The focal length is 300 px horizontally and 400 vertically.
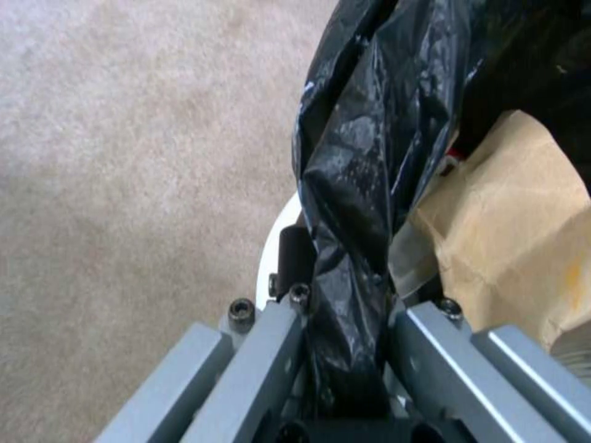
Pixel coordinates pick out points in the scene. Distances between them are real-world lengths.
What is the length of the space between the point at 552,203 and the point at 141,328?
0.481 metres

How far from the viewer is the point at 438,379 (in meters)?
0.081

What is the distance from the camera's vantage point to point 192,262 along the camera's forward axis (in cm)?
50.3

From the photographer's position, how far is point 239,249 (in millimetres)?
529

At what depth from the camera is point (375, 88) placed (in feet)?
0.313

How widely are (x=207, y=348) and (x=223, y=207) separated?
487mm

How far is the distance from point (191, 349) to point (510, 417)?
7.7 cm

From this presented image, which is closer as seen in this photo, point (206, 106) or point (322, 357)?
point (322, 357)

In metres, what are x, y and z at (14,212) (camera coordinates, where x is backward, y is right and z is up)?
(-0.476, -0.448, 0.011)

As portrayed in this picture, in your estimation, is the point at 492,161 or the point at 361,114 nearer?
the point at 361,114

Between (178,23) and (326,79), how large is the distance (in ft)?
2.549

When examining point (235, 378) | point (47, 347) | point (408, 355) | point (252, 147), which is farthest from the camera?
point (252, 147)

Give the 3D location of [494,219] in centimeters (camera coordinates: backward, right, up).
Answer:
(-13.0, 8.7, 0.1)

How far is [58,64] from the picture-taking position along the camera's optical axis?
0.616 m

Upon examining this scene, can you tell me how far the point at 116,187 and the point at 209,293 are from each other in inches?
8.91

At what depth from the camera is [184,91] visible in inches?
25.78

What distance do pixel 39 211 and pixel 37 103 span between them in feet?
0.637

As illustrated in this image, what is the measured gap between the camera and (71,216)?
491mm

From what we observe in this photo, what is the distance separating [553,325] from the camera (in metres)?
0.116

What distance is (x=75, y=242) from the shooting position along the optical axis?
476mm

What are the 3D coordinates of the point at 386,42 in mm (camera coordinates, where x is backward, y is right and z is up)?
(-96, 30, 43)

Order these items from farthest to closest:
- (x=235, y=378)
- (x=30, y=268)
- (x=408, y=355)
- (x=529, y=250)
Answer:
(x=30, y=268), (x=529, y=250), (x=408, y=355), (x=235, y=378)

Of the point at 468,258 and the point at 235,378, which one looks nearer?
the point at 235,378
